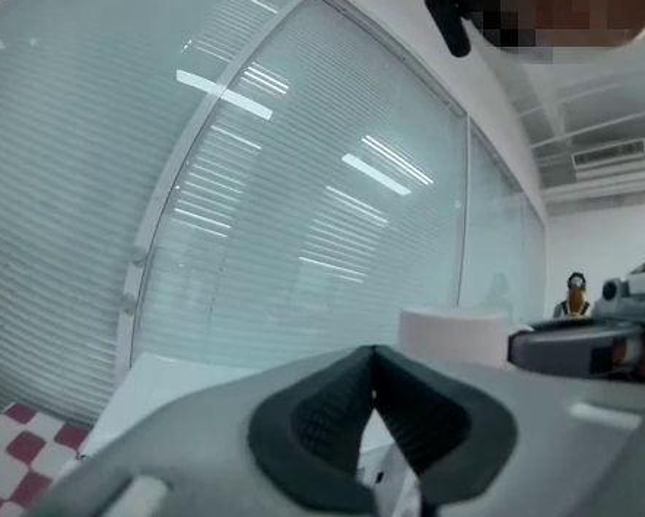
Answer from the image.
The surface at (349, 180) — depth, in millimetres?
approx. 654 millimetres
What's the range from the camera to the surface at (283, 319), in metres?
approx. 0.544 metres
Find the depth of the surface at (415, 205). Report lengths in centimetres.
approx. 81.7 centimetres
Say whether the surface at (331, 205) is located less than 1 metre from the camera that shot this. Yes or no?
yes
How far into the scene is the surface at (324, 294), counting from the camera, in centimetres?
approx. 61.0 centimetres
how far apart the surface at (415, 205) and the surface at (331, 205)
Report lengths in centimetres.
approx. 40.3 centimetres
